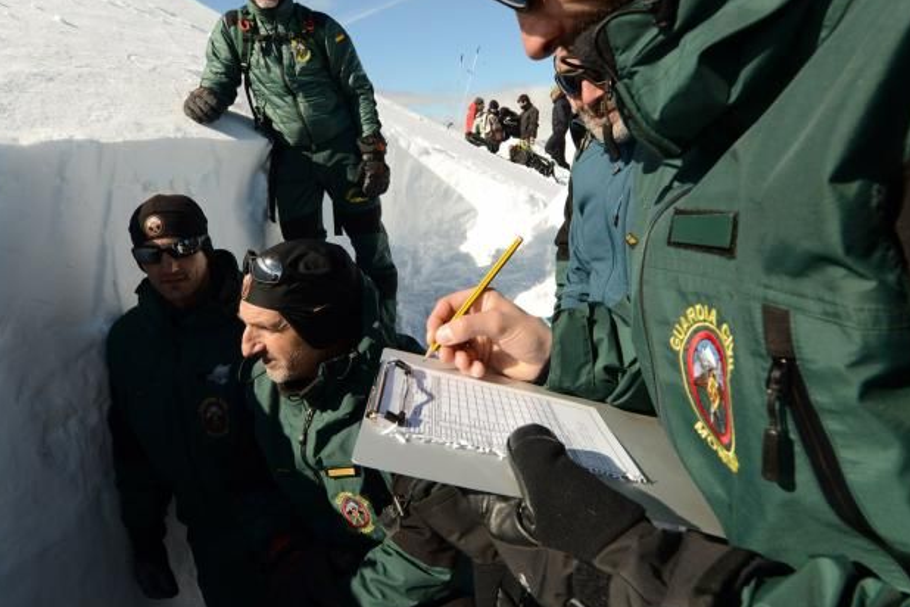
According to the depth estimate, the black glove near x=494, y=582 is 682 mm from the camera.
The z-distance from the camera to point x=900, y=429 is 333 mm.
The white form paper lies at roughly 580 mm from the camera.
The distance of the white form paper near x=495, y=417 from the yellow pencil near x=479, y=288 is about 199 mm.
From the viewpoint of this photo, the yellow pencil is 754 mm away.
